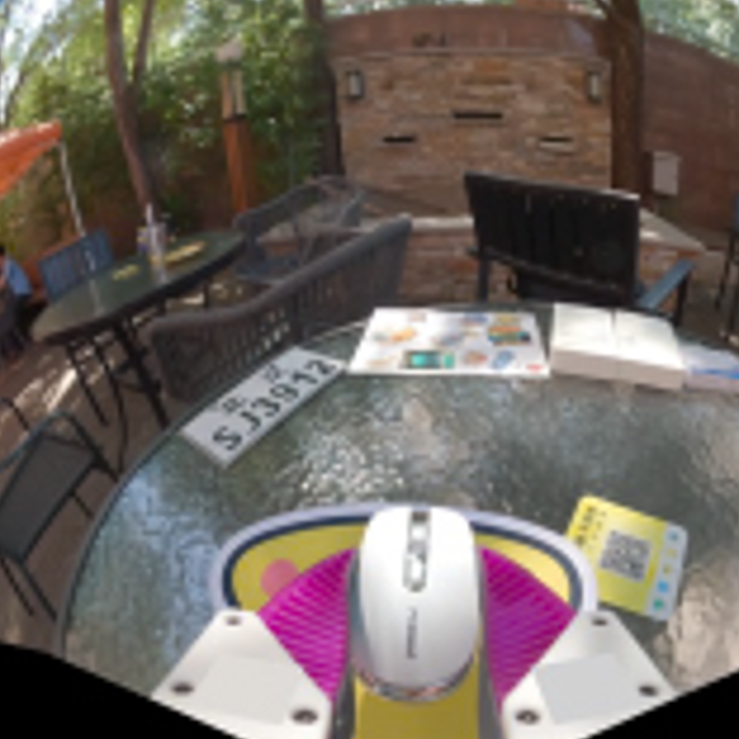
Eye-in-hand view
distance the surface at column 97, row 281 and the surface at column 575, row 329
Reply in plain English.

As the crow flies, the surface at column 97, row 281 to the surface at column 575, row 329 is 142 centimeters.

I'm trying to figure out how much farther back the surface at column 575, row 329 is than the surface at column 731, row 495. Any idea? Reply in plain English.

The surface at column 575, row 329 sits deeper in the scene than the surface at column 731, row 495, by 19 centimeters.

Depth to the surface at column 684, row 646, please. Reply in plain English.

The surface at column 684, row 646 sits 15 centimeters from the camera.

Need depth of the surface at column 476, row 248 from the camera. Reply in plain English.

The range from the camera to the surface at column 476, row 248 is 114 centimeters.

